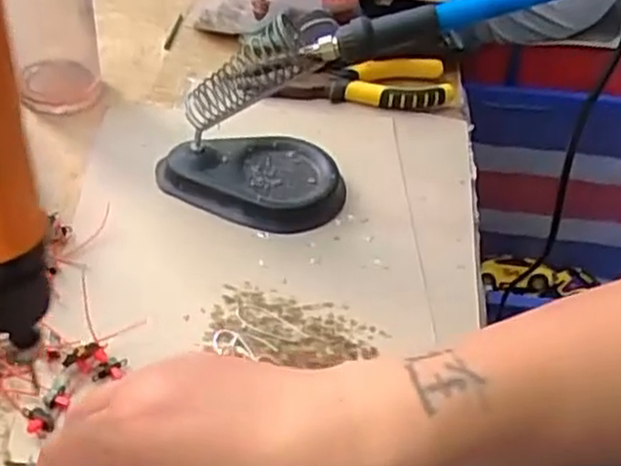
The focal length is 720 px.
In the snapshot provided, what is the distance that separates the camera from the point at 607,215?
4.461 feet

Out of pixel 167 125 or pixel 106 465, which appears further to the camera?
pixel 167 125

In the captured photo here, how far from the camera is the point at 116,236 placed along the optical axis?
1.401ft

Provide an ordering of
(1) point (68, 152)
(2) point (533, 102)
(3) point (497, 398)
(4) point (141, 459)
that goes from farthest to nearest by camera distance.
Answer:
(2) point (533, 102)
(1) point (68, 152)
(3) point (497, 398)
(4) point (141, 459)

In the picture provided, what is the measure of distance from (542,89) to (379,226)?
34.08 inches

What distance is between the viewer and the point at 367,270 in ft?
1.409

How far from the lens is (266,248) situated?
0.430m

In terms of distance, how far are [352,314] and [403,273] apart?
0.163 ft

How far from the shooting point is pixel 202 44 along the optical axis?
596 millimetres

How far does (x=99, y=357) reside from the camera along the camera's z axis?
35.4 centimetres

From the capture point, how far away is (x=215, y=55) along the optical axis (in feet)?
1.908

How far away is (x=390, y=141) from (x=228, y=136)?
115 millimetres

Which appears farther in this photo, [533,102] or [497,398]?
[533,102]

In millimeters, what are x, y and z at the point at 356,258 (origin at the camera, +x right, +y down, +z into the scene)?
(27, 15, 434)

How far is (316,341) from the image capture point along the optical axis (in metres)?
0.381

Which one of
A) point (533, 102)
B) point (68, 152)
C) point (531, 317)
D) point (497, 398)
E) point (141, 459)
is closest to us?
point (141, 459)

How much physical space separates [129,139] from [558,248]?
42.52 inches

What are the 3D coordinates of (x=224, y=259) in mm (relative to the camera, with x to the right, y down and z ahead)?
(-50, 16, 418)

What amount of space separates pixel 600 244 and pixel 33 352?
1.307 meters

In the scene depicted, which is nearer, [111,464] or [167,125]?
[111,464]

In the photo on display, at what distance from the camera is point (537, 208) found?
1.383 m

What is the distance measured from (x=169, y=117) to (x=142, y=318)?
188 mm

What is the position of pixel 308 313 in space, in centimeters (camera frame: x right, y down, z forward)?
(-0.2, 4.4, 39.6)
